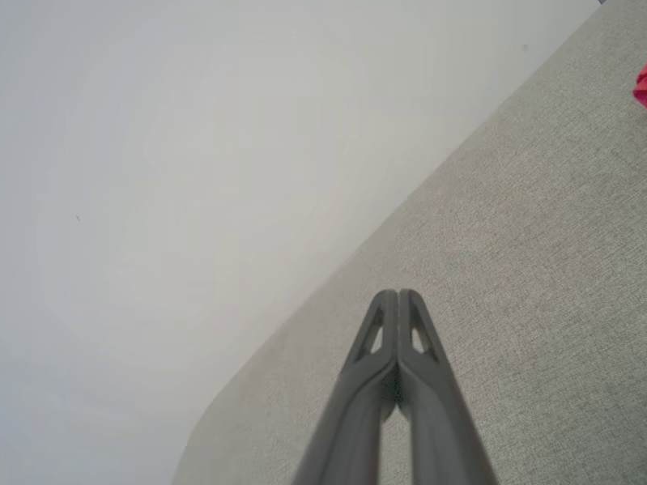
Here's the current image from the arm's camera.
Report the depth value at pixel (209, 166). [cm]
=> 68.7 cm
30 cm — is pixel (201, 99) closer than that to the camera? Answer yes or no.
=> no
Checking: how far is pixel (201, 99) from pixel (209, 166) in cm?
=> 10.8 cm
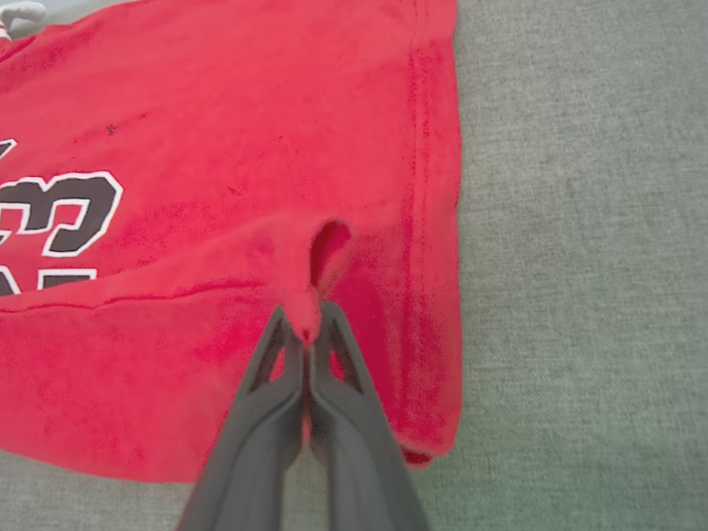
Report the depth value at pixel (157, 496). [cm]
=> 17.2 cm
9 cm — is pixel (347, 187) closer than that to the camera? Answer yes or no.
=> no
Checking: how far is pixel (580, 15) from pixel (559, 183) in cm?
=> 8.7 cm
